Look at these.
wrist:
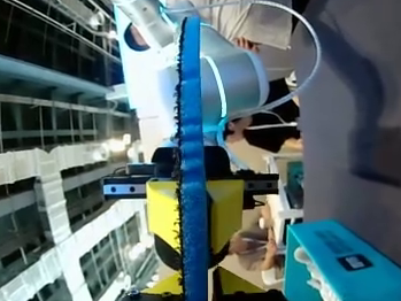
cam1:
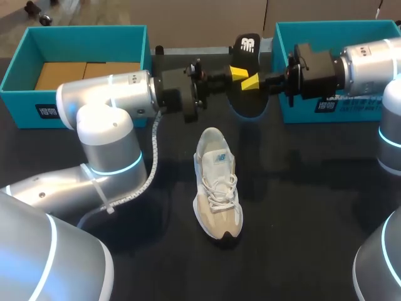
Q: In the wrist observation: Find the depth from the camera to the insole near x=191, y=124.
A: Approximately 7 centimeters.
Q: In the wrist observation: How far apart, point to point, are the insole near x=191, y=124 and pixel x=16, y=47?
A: Approximately 568 centimeters.
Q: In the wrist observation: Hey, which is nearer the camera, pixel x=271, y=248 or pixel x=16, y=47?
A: Pixel x=271, y=248.
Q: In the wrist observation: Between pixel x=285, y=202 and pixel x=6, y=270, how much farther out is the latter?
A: Approximately 133 centimeters.
